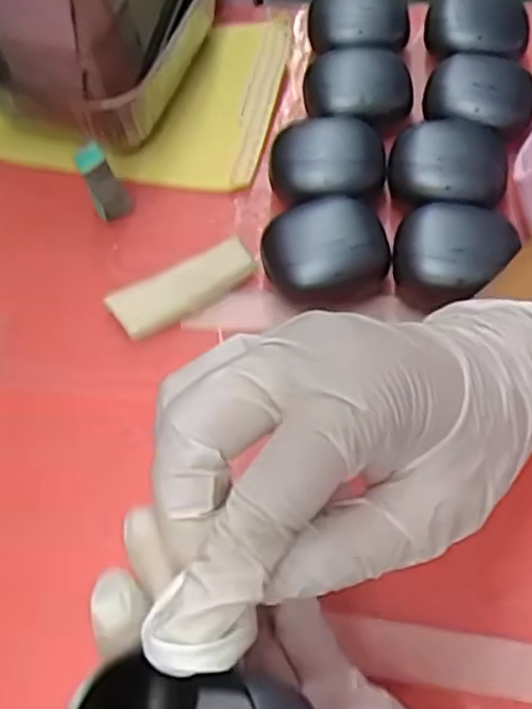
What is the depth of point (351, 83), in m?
0.381
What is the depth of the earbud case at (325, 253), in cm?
34.3
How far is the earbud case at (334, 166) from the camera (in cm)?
37.0
